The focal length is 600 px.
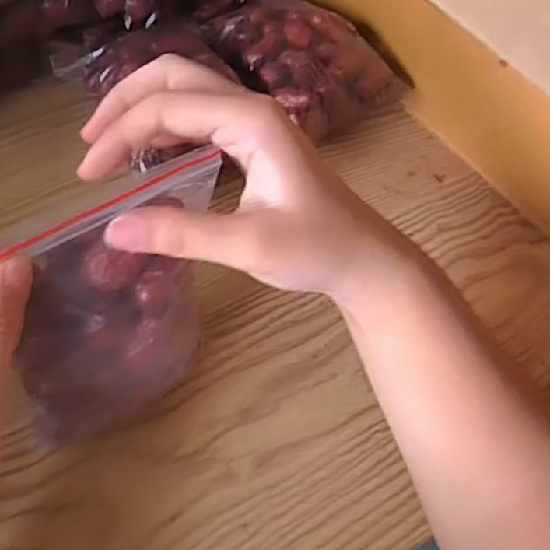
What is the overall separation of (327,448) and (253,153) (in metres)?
0.204

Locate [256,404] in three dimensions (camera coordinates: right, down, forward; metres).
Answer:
(-0.013, 0.076, 0.376)

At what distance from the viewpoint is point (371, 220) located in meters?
0.256

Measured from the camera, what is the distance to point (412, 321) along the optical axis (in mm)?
269

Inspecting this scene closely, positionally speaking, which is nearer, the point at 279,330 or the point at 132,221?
the point at 132,221

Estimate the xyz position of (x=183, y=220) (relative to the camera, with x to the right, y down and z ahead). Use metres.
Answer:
(-0.036, -0.021, 0.229)

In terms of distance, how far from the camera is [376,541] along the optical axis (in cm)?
35.0

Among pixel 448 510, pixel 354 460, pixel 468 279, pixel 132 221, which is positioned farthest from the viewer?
pixel 468 279

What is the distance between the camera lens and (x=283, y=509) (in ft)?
1.154

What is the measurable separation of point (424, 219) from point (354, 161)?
0.067 metres

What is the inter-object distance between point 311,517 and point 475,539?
0.083 metres

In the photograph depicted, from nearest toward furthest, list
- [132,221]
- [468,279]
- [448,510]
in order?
[132,221] → [448,510] → [468,279]

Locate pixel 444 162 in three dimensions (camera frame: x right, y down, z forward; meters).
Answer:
(0.132, -0.090, 0.481)

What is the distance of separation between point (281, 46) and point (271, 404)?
0.885 ft

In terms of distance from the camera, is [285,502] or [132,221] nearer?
[132,221]

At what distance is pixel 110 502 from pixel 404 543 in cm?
16.3

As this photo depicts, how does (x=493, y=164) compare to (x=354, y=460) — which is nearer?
(x=354, y=460)

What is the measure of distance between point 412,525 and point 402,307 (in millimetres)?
150

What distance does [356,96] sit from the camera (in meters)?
0.449

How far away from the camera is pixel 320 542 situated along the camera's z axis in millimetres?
348

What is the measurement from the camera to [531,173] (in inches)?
18.12

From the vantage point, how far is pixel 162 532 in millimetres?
346

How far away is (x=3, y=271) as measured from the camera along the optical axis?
228 mm
